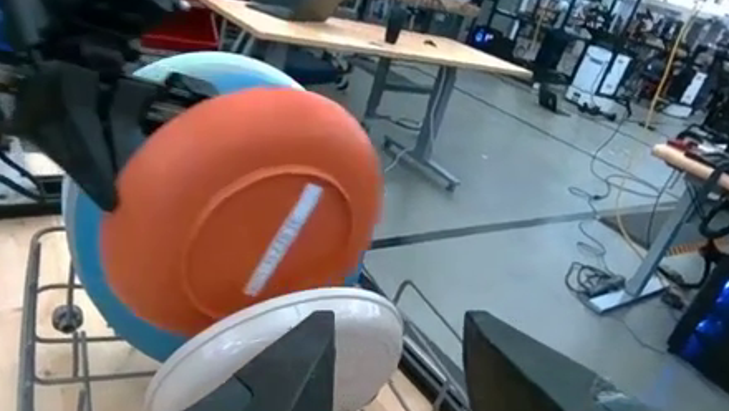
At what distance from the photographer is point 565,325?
2293 millimetres

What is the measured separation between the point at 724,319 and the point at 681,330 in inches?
7.67

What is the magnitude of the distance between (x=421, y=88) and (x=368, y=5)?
661 millimetres

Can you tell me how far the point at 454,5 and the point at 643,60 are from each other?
268.3 centimetres

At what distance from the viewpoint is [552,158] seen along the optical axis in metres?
4.444

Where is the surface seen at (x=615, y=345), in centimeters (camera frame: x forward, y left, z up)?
(226.3, -106.3, -59.5)

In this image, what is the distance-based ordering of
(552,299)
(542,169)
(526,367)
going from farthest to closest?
(542,169)
(552,299)
(526,367)

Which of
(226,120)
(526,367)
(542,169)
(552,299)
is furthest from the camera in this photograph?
(542,169)

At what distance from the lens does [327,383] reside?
0.086 m

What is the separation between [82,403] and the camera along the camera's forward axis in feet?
1.408

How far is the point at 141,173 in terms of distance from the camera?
0.938ft

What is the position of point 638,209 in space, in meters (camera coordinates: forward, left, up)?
(3.730, -1.885, -0.032)

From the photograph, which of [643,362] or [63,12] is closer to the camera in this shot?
[63,12]

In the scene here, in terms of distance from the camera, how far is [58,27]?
0.984ft

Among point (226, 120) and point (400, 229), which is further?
point (400, 229)

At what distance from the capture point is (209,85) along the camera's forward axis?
371mm

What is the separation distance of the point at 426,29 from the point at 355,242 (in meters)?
3.515

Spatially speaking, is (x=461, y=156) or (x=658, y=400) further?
(x=461, y=156)

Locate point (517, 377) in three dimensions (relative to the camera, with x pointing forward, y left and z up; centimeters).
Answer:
(7.6, -2.2, -2.5)

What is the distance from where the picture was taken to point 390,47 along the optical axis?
9.005 feet

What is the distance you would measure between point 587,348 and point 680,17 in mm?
4166

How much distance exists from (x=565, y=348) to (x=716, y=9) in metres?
4.242

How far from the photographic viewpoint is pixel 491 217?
3.104 meters
